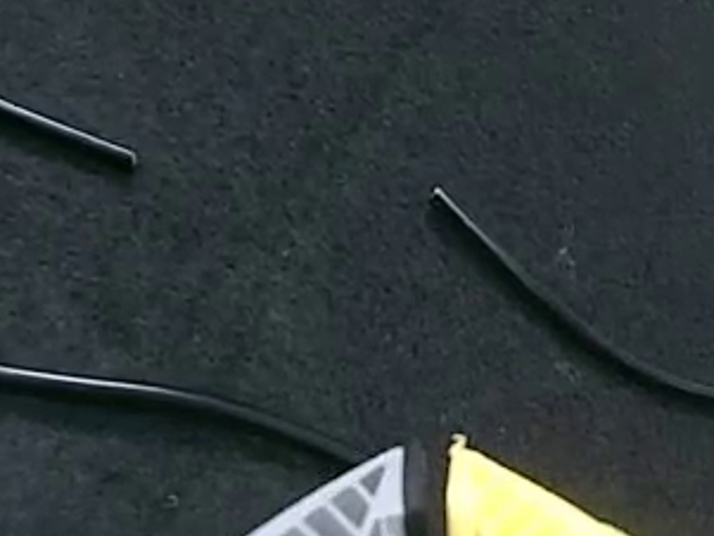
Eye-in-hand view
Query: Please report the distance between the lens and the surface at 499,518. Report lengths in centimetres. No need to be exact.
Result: Roughly 12 cm from the viewpoint.
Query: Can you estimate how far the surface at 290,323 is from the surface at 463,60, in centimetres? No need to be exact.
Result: That's roughly 10 cm.
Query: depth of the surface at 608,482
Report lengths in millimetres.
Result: Roughly 216 mm.
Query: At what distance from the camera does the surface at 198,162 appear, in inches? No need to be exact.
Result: Roughly 9 in from the viewpoint.
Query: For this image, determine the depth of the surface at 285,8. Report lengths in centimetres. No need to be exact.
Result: That's 26 cm.
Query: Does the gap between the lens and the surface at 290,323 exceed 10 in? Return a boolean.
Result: False
